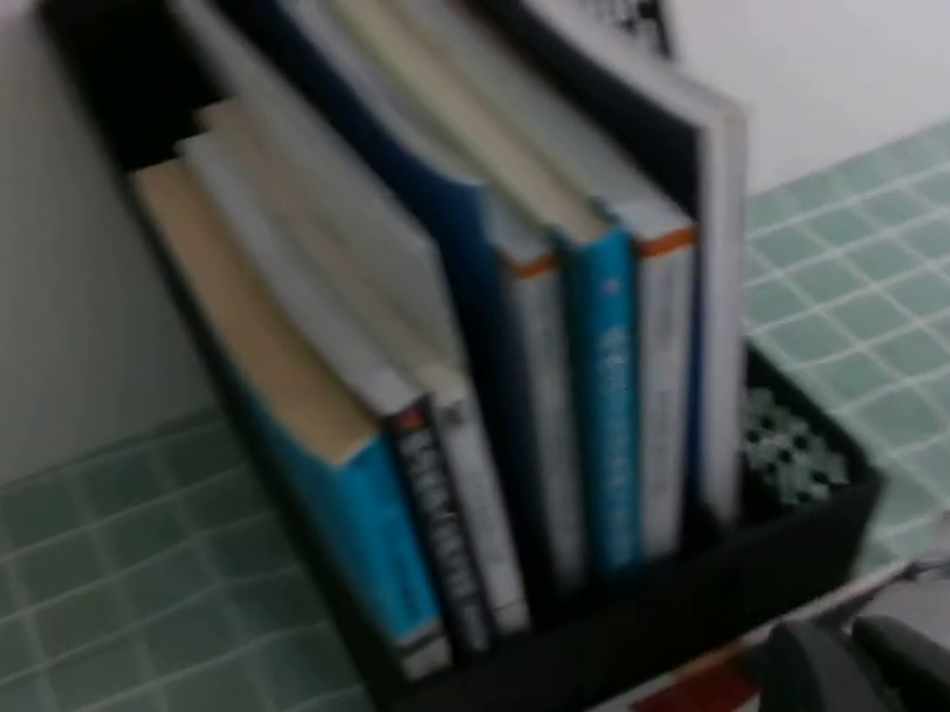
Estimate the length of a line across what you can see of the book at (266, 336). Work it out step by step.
Real span ≈ 23.6 cm
Edges: (166, 160), (450, 660)
Span in the image = sqrt((450 - 166)^2 + (660 - 160)^2) = 575 px
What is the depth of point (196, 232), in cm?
40.4
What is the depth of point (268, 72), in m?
0.380
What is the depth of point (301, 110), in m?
0.365
